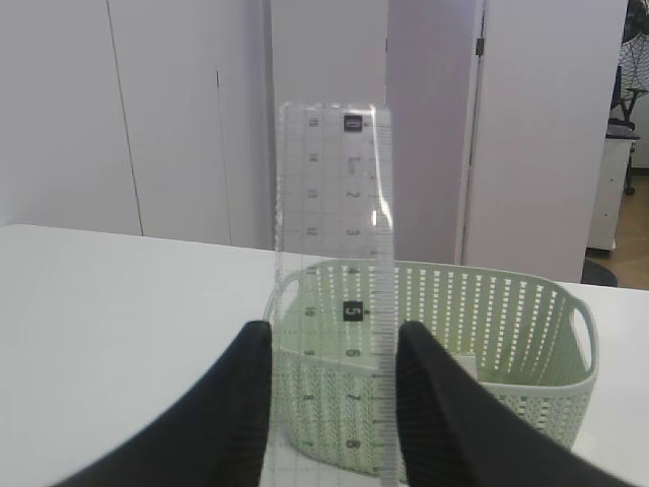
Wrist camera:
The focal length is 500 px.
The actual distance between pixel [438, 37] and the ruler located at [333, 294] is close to 151.5 centimeters.
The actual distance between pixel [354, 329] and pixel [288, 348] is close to 1.6 centimeters.
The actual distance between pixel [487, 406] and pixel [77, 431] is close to 37.8 centimeters.
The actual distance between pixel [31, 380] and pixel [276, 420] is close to 40.1 centimeters.
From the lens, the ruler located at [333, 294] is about 11.9 centimeters away.
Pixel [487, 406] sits 8.1 centimeters from the camera.
